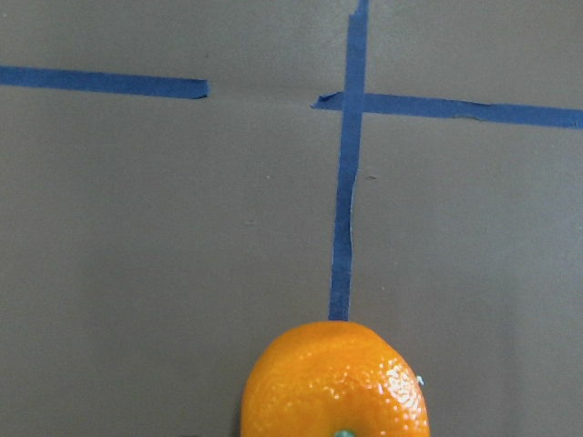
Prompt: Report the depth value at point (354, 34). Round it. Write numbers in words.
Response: twenty-one centimetres

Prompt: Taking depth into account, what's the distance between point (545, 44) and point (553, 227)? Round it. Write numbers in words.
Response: ten centimetres

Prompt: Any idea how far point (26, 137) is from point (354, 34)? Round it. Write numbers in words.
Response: seventeen centimetres

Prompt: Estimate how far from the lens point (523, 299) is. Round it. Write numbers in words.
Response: twenty-one centimetres

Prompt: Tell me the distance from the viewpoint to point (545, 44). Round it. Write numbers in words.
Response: twenty-two centimetres

